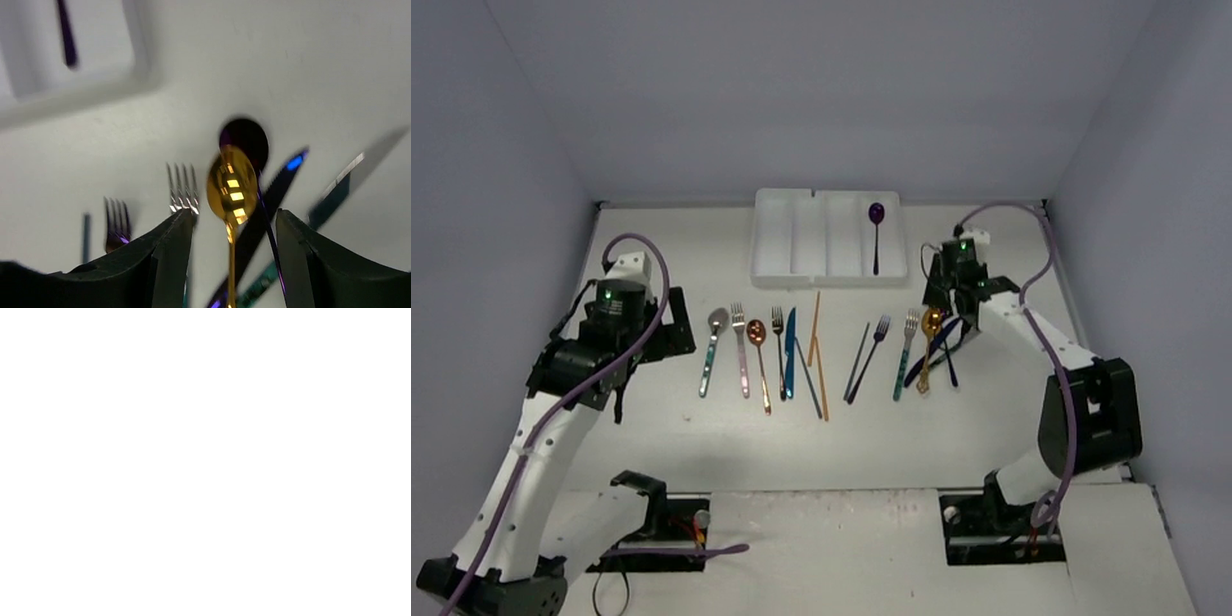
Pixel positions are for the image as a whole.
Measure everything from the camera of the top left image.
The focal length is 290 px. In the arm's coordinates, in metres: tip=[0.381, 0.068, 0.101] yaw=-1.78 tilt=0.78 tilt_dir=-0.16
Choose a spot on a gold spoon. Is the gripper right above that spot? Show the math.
Gold spoon: at (231, 184)
Where the gripper would land: (238, 196)
Gap right in the image ≈ -0.005 m
Gap up in the image ≈ 0.010 m
Image right, in the arm's axes = (cos(yaw), sin(yaw)) = (cos(-1.78), sin(-1.78)) = (-0.208, -0.978)
Image up, in the arm's axes = (-sin(yaw), cos(yaw)) = (0.978, -0.208)
Move = gap right × image right + gap up × image up = -0.005 × (-0.208, -0.978) + 0.010 × (0.978, -0.208) = (0.011, 0.003) m
Goal = tip + move = (0.381, 0.068) + (0.011, 0.003) = (0.392, 0.071) m
Length of the move = √(0.011² + 0.003²) = 0.011 m
Lined up (within 0.02 m)? 0.011 < 0.02, so yes
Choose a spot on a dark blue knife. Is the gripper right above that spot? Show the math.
Dark blue knife: at (276, 184)
Where the gripper would land: (238, 196)
Gap right in the image ≈ 0.029 m
Gap up in the image ≈ 0.006 m
Image right, in the arm's axes = (cos(yaw), sin(yaw)) = (cos(-1.78), sin(-1.78)) = (-0.208, -0.978)
Image up, in the arm's axes = (-sin(yaw), cos(yaw)) = (0.978, -0.208)
Move = gap right × image right + gap up × image up = 0.029 × (-0.208, -0.978) + 0.006 × (0.978, -0.208) = (0.000, -0.030) m
Goal = tip + move = (0.381, 0.068) + (0.000, -0.030) = (0.381, 0.038) m
Length of the move = √(0.000² + (-0.030)²) = 0.030 m
Lined up (within 0.02 m)? 0.030 ≥ 0.02, so no
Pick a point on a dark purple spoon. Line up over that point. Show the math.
Dark purple spoon: at (244, 138)
Where the gripper would land: (238, 196)
Gap right in the image ≈ 0.004 m
Gap up in the image ≈ 0.045 m
Image right, in the arm's axes = (cos(yaw), sin(yaw)) = (cos(-1.78), sin(-1.78)) = (-0.208, -0.978)
Image up, in the arm's axes = (-sin(yaw), cos(yaw)) = (0.978, -0.208)
Move = gap right × image right + gap up × image up = 0.004 × (-0.208, -0.978) + 0.045 × (0.978, -0.208) = (0.043, -0.013) m
Goal = tip + move = (0.381, 0.068) + (0.043, -0.013) = (0.424, 0.055) m
Length of the move = √(0.043² + (-0.013)²) = 0.045 m
Lined up to begin with (within 0.02 m)? 0.045 ≥ 0.02, so no
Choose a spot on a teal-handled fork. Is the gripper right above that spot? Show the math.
Teal-handled fork: at (180, 187)
Where the gripper would land: (238, 196)
Gap right in the image ≈ -0.051 m
Gap up in the image ≈ 0.004 m
Image right, in the arm's axes = (cos(yaw), sin(yaw)) = (cos(-1.78), sin(-1.78)) = (-0.208, -0.978)
Image up, in the arm's axes = (-sin(yaw), cos(yaw)) = (0.978, -0.208)
Move = gap right × image right + gap up × image up = -0.051 × (-0.208, -0.978) + 0.004 × (0.978, -0.208) = (0.015, 0.049) m
Goal = tip + move = (0.381, 0.068) + (0.015, 0.049) = (0.396, 0.117) m
Length of the move = √(0.015² + 0.049²) = 0.051 m
Lined up (within 0.02 m)? 0.051 ≥ 0.02, so no
